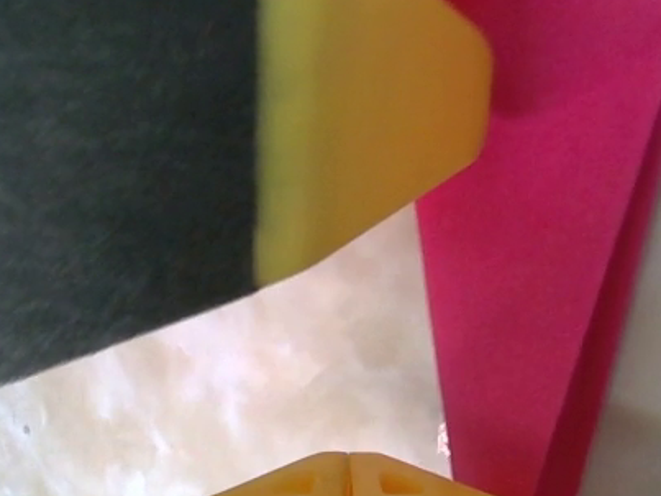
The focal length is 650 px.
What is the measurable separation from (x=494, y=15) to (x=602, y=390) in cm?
5.4

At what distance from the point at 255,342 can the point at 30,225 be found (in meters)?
0.091

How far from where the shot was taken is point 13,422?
230 mm

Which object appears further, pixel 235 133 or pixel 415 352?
pixel 415 352

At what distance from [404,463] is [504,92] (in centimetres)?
5.2

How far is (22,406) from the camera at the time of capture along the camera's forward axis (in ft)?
0.729

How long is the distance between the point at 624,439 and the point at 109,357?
0.136m

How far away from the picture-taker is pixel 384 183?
0.214 feet

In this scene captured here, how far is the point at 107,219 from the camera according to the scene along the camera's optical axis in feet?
0.155

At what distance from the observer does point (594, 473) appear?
3.50 inches

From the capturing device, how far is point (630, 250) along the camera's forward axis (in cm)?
8.2

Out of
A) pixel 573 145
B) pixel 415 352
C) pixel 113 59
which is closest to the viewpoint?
pixel 113 59

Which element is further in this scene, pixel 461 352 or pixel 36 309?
pixel 461 352

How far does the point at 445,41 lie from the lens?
70mm

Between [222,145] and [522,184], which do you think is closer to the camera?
[222,145]

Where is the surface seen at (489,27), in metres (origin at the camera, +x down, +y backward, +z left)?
(-0.031, -0.090, -0.023)

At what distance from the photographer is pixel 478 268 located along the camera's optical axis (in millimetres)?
97

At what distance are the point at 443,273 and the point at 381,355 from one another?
0.067 ft

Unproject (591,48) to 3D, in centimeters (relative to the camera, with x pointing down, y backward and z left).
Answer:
(-2.6, -8.2, -3.4)

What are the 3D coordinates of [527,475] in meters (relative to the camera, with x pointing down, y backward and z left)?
(0.034, -0.096, -0.029)

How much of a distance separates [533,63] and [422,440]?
6.3 centimetres

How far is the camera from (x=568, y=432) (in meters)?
0.091

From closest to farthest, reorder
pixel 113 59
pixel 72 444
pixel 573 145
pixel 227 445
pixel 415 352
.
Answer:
pixel 113 59, pixel 573 145, pixel 415 352, pixel 227 445, pixel 72 444
